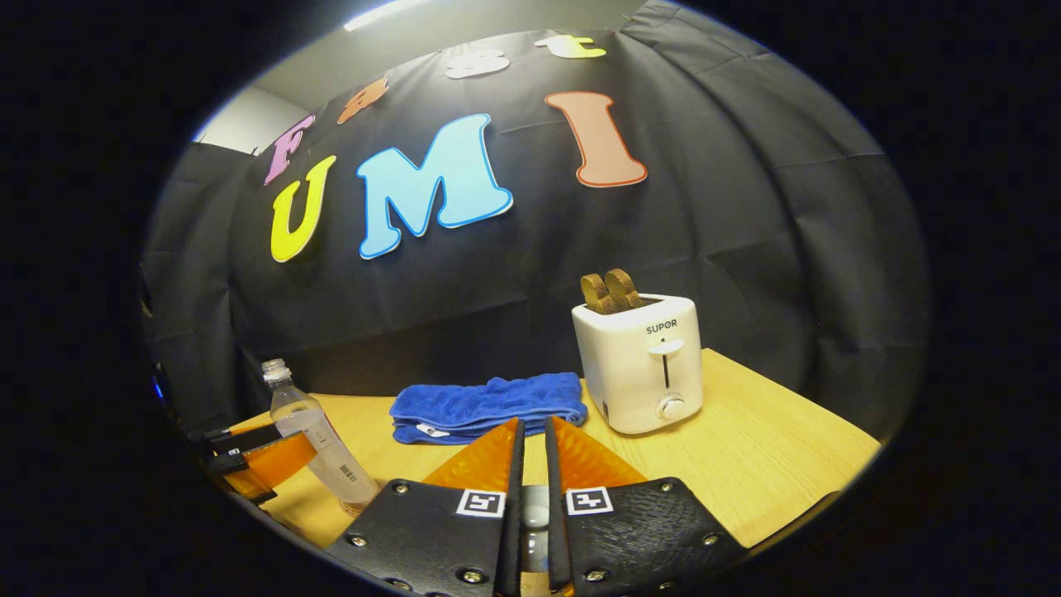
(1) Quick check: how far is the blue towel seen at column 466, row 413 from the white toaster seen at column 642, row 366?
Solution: 262 millimetres
